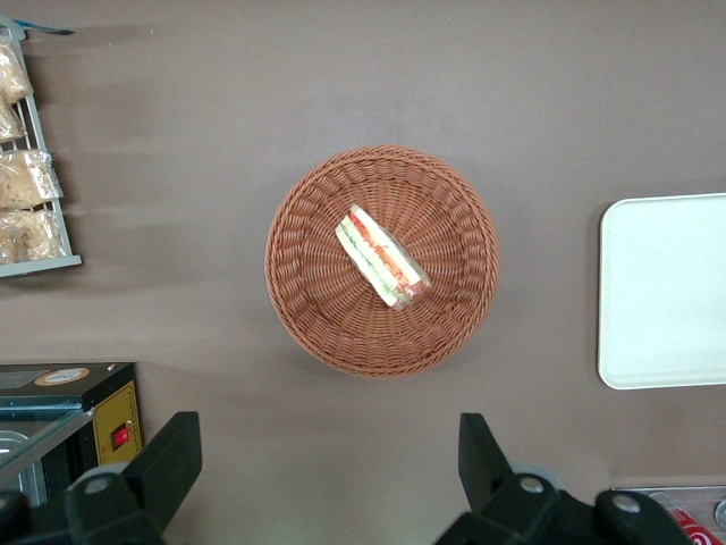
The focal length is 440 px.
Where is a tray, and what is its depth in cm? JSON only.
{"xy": [664, 243], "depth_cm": 59.2}
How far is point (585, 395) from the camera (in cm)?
62.8
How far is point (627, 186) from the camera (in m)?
0.583
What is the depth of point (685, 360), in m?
0.616
